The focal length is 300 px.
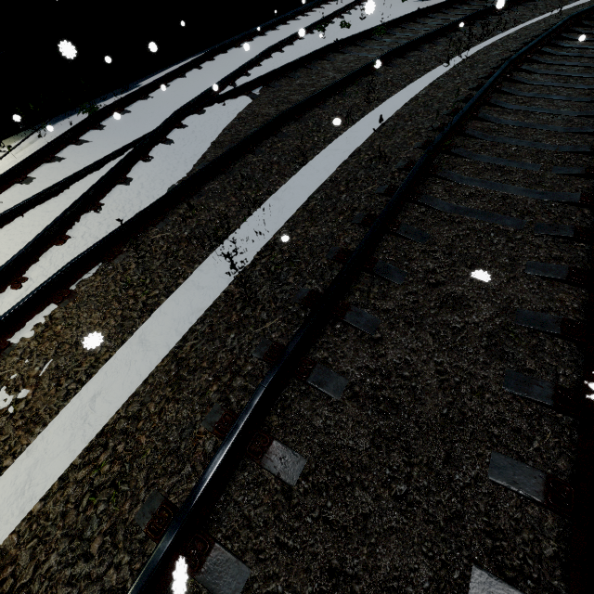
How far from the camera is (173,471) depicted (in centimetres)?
213

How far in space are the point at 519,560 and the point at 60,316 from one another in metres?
4.31

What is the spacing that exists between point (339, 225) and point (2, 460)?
3.92 metres

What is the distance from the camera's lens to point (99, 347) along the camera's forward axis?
3021mm

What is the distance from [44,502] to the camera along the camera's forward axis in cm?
221

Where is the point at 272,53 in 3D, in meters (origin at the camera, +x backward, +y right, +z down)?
(-9.26, -0.77, -7.59)

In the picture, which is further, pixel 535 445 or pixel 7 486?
pixel 7 486

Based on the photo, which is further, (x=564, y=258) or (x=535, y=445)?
(x=564, y=258)

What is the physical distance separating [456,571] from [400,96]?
7.80m

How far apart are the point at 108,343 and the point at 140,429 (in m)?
1.08

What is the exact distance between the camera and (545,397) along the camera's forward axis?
2160 mm

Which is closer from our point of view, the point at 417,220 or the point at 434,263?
the point at 434,263

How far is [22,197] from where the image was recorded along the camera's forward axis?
4914mm

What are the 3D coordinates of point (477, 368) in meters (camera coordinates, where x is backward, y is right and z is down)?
(-2.40, 1.46, 0.58)

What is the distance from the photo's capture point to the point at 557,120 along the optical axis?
489 centimetres

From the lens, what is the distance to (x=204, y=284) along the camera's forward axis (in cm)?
351

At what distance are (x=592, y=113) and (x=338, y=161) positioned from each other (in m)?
4.13

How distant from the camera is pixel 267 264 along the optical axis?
11.6 ft

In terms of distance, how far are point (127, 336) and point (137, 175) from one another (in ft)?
10.3

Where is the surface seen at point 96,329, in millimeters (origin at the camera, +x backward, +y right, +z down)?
(-3143, -2126, 339)

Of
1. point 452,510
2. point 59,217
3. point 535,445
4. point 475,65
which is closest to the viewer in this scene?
point 452,510

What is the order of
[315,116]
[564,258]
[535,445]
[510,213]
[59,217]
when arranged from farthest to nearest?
[315,116], [59,217], [510,213], [564,258], [535,445]

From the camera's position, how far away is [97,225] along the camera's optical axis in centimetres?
410
